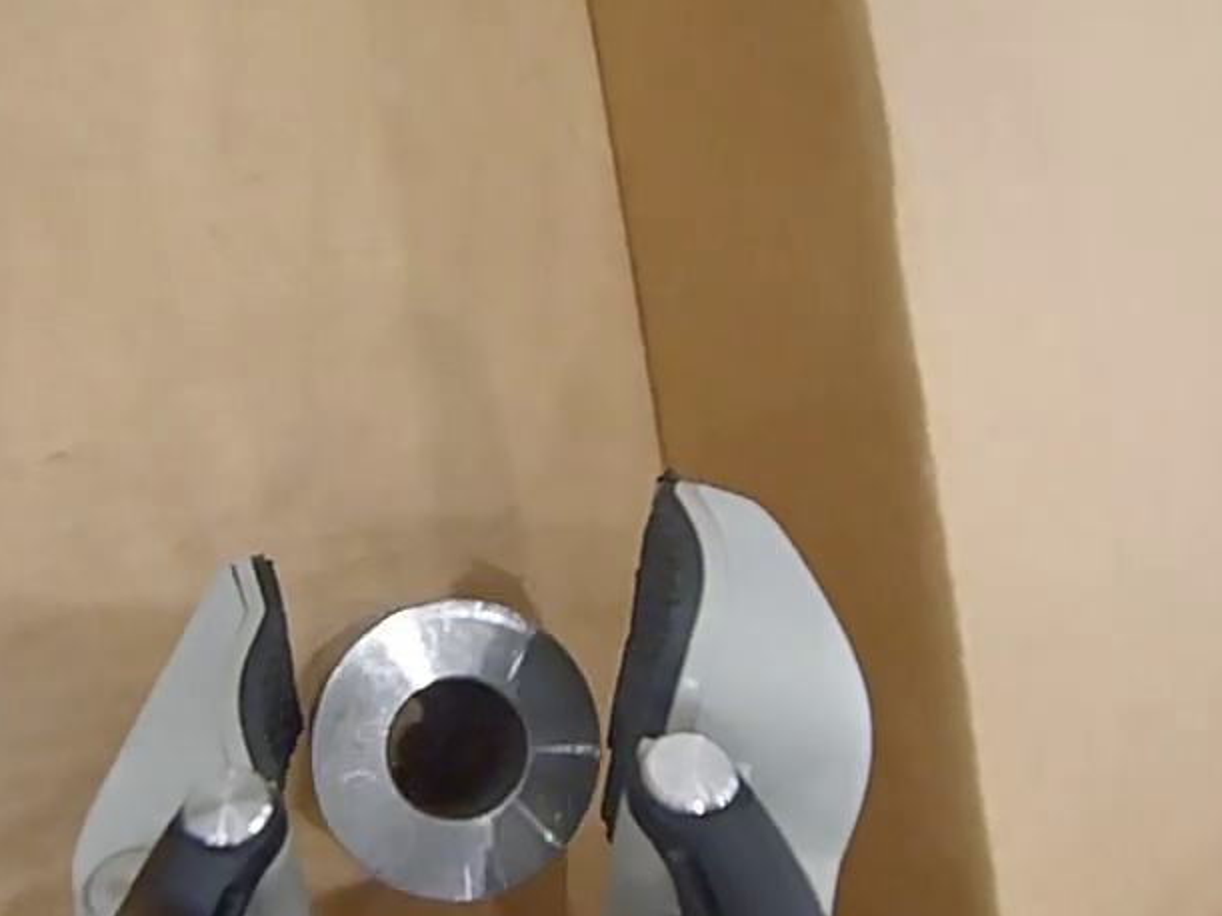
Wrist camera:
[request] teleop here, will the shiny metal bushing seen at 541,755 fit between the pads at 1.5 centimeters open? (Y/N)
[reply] N
